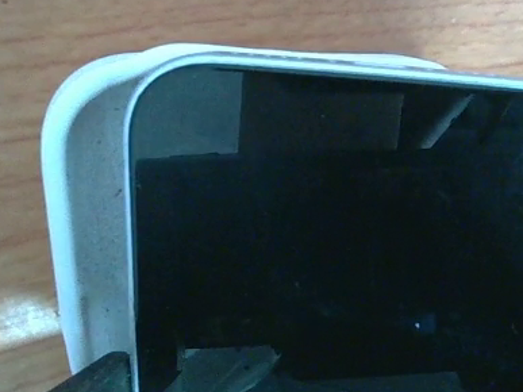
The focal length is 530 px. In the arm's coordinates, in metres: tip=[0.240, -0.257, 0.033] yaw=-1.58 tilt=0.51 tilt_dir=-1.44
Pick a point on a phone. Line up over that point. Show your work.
Phone: pixel (366, 271)
Where the gripper would land: (342, 383)
Error right in the picture ≈ 0.003 m
Error up in the picture ≈ 0.024 m
Picture right, in the arm's axes = (cos(yaw), sin(yaw)) = (cos(-1.58), sin(-1.58)) = (-0.009, -1.000)
Picture up, in the arm's axes = (-sin(yaw), cos(yaw)) = (1.000, -0.009)
Move = error right · picture right + error up · picture up = 0.003 · (-0.009, -1.000) + 0.024 · (1.000, -0.009) = (0.024, -0.003) m
Target = tip + move = (0.240, -0.257) + (0.024, -0.003) = (0.264, -0.260) m
Distance to move = √(0.024² + (-0.003)²) = 0.024 m
Already lined up (within 0.02 m)? 0.024 ≥ 0.02, so no
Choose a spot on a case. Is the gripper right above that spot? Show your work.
Case: pixel (90, 203)
Where the gripper would land: (342, 383)
Error right in the picture ≈ -0.034 m
Error up in the picture ≈ 0.034 m
Picture right, in the arm's axes = (cos(yaw), sin(yaw)) = (cos(-1.58), sin(-1.58)) = (-0.009, -1.000)
Picture up, in the arm's axes = (-sin(yaw), cos(yaw)) = (1.000, -0.009)
Move = error right · picture right + error up · picture up = -0.034 · (-0.009, -1.000) + 0.034 · (1.000, -0.009) = (0.034, 0.034) m
Target = tip + move = (0.240, -0.257) + (0.034, 0.034) = (0.274, -0.223) m
Distance to move = √(0.034² + 0.034²) = 0.048 m
Lined up (within 0.02 m)? 0.048 ≥ 0.02, so no
